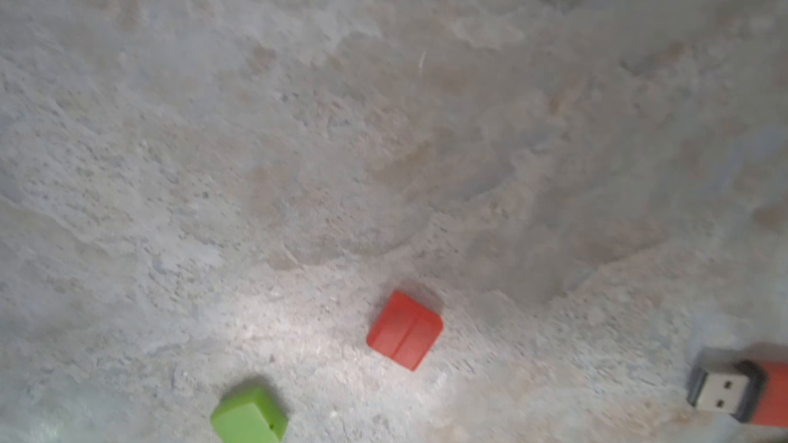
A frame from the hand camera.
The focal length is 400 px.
[request] Using column numbers that increase to the right, is the column of the red cap seen at (404, 329) the smaller number compared with the green cap seen at (247, 423)?
[reply] No.
[request] Would pushing the red cap seen at (404, 329) away from the green cap seen at (247, 423) send it rightward in this image?
[reply] Yes.
[request] If you spun the picture half a turn, which of the red cap seen at (404, 329) or the green cap seen at (247, 423) would sit higher in the frame?
[reply] The green cap.
